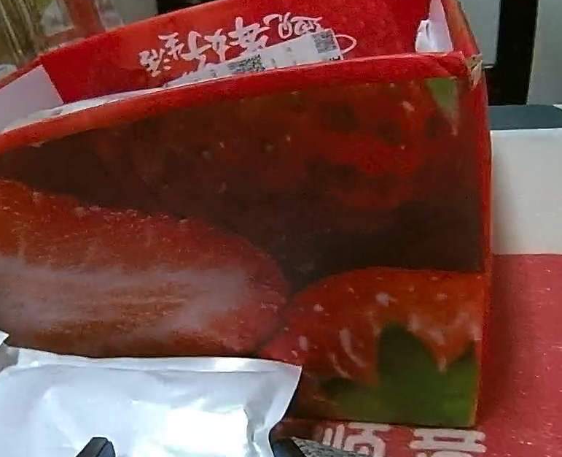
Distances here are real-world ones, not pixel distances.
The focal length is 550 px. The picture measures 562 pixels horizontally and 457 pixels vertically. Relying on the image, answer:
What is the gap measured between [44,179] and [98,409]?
7.5cm

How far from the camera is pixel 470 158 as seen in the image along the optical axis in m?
0.12

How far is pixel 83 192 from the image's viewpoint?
158 millimetres

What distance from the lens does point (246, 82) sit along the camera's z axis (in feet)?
0.42

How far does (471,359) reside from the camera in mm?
156

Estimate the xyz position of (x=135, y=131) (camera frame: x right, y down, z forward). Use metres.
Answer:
(-0.038, -0.027, 0.142)

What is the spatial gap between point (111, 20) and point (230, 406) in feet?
2.62

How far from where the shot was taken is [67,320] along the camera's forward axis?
0.20 meters

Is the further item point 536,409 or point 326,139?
point 536,409

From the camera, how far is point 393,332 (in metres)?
0.16

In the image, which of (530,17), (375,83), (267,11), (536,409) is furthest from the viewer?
(530,17)

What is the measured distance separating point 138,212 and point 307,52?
0.22 m

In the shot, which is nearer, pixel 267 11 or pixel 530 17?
pixel 267 11

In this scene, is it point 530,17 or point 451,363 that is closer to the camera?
point 451,363

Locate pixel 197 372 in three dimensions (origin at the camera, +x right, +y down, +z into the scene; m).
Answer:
(-0.027, 0.046, 0.170)

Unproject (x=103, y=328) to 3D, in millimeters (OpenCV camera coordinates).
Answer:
(-66, 37, 193)

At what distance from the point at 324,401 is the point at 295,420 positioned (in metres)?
0.02

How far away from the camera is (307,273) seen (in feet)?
0.51

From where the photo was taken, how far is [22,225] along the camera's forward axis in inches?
6.81

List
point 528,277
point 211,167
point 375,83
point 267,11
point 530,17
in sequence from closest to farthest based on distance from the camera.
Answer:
point 375,83
point 211,167
point 528,277
point 267,11
point 530,17

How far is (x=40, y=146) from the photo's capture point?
152mm

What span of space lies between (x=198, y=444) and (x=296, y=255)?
6.0 cm

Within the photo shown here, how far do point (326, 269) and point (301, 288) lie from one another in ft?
0.04
